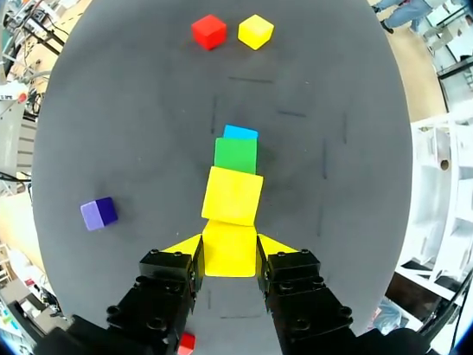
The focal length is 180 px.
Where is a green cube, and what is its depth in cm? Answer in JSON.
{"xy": [235, 154], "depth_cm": 13.0}
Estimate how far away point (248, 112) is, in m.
0.191
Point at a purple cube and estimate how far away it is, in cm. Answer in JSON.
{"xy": [99, 213], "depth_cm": 14.8}
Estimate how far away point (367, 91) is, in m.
0.202
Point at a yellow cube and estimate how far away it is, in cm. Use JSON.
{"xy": [232, 198], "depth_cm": 10.2}
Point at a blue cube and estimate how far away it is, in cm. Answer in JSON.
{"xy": [233, 132], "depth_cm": 16.0}
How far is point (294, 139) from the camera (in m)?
0.194
